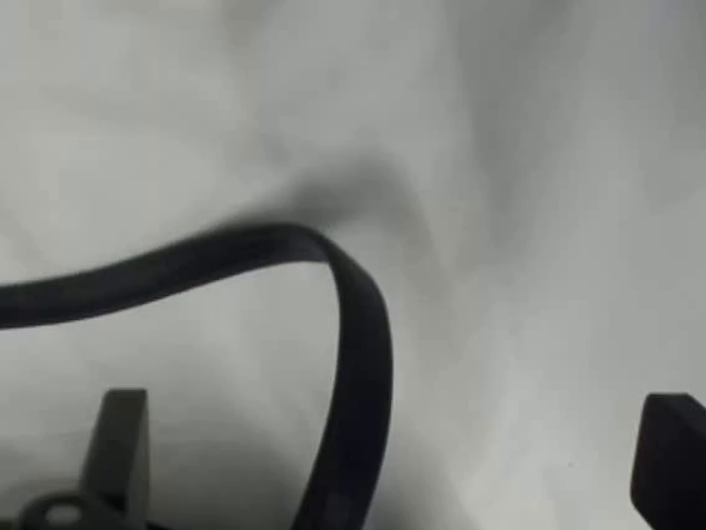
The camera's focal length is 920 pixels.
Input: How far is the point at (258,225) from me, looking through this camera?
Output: 26.3 centimetres
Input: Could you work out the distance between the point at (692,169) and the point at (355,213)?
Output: 8.6 centimetres
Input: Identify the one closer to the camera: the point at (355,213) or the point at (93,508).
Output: the point at (93,508)
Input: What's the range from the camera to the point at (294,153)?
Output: 25.2 centimetres
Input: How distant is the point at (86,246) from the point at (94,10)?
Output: 7.1 centimetres
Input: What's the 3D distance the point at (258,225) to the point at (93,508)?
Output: 15.6 centimetres
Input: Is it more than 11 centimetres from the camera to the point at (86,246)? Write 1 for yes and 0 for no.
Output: 1
